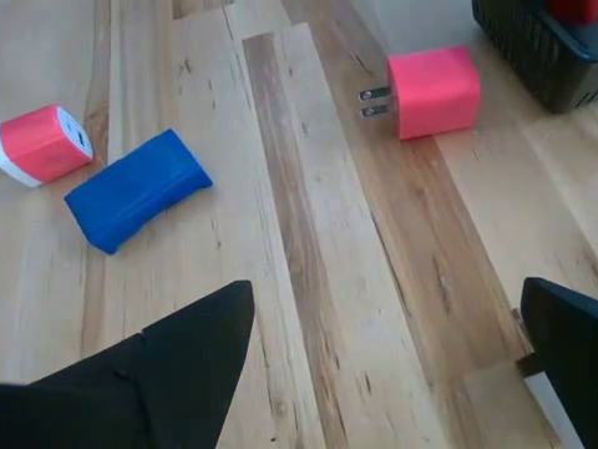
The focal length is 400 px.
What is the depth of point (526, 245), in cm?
18.1
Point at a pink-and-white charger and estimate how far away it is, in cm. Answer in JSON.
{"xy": [36, 142], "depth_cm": 20.3}
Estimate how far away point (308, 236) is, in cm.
19.4
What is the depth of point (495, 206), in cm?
19.1
